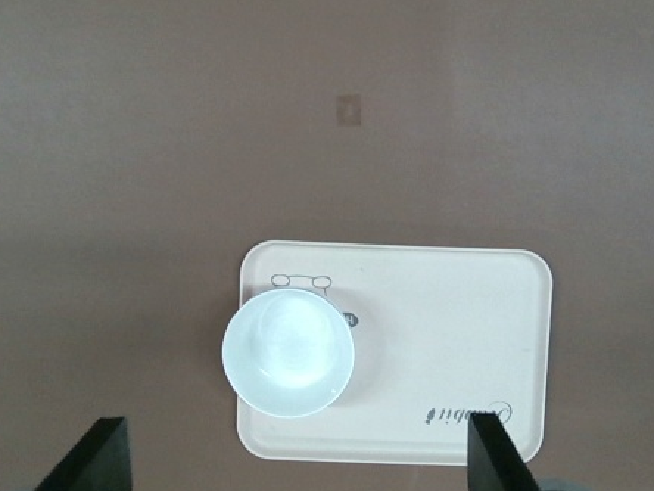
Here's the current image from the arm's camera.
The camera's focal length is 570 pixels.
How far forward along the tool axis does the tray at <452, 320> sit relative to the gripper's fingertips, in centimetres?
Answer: 39.8 centimetres more.
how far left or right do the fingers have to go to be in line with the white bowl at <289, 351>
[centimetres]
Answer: 3.7 centimetres to the left, roughly.
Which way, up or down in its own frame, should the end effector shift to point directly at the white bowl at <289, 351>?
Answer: It's down in the gripper's frame.
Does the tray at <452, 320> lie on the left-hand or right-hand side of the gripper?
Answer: The answer is right.
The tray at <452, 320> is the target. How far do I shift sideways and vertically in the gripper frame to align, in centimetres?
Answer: Shift 12.4 centimetres to the right and 8.3 centimetres down.
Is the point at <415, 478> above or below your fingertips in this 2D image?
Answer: The point at <415, 478> appears below the fingertips in the 2D image.
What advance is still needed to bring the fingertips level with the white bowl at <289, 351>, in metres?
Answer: The white bowl at <289, 351> is 0.383 metres ahead.
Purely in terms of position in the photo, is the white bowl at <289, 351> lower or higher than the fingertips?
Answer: The white bowl at <289, 351> is higher in the photo.
